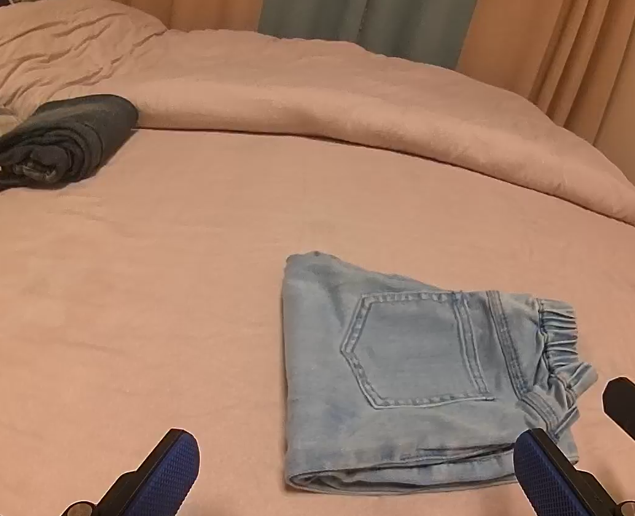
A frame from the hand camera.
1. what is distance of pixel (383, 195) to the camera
I'd estimate 53.7 centimetres.
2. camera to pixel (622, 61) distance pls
The depth is 112.2 centimetres.
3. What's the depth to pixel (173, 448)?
About 8.7 centimetres.
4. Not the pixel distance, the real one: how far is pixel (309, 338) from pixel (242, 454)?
They're about 9.5 centimetres apart.
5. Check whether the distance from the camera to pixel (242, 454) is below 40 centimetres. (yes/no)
yes
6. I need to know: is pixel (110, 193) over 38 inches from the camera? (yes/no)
no
